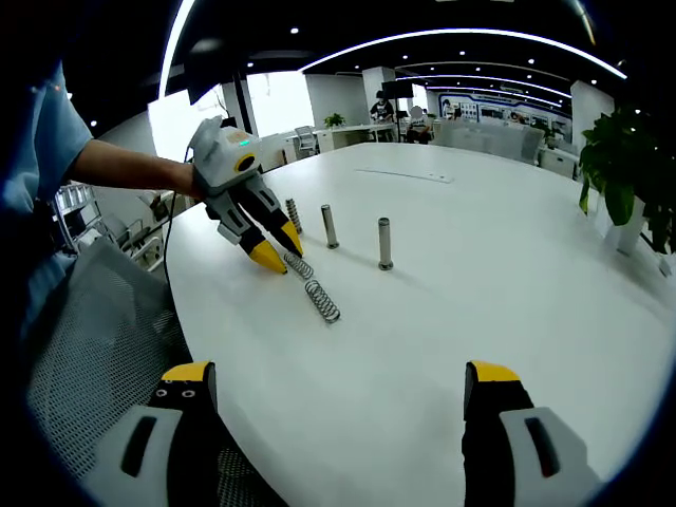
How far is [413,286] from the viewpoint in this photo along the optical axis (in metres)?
0.217

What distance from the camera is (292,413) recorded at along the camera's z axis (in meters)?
0.130

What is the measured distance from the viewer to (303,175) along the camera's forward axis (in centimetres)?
68.2

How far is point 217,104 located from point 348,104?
3.442 metres

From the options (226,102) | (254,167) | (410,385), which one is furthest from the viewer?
(226,102)

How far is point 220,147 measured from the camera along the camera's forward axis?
17.9 centimetres

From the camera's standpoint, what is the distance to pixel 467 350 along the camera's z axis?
0.149 meters

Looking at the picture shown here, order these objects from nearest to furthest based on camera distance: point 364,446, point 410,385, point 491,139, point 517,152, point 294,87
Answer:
point 364,446
point 410,385
point 517,152
point 491,139
point 294,87

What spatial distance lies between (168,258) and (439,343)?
1.656 feet

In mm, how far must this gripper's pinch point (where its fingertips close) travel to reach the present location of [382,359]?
46

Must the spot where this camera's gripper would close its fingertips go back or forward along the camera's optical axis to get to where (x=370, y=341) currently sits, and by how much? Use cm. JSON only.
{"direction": "forward", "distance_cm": 4.9}

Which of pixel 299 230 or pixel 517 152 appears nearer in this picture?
pixel 299 230

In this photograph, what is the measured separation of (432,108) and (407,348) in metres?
7.419

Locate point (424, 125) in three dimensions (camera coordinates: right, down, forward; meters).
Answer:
(1.666, -2.780, 3.692)

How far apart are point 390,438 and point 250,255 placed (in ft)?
0.756

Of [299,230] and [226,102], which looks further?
[226,102]

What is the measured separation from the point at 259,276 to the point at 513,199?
51.2 cm

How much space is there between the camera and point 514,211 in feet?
1.043

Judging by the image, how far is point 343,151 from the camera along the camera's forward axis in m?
1.010

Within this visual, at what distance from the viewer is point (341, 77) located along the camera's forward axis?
4451 mm

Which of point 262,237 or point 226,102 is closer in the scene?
point 262,237

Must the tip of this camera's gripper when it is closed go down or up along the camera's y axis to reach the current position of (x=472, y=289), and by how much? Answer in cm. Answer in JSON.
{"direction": "up", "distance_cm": 3.3}

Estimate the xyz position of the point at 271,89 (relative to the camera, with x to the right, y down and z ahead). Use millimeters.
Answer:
(-1552, -3834, 3670)

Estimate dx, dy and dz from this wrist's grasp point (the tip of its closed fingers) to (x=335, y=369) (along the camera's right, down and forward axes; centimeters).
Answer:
(-0.9, 2.1, 3.3)

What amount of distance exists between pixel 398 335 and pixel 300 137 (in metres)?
4.665

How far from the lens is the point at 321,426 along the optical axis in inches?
4.76

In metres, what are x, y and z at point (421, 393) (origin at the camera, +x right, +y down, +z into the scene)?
(0.056, 0.092, 0.130)
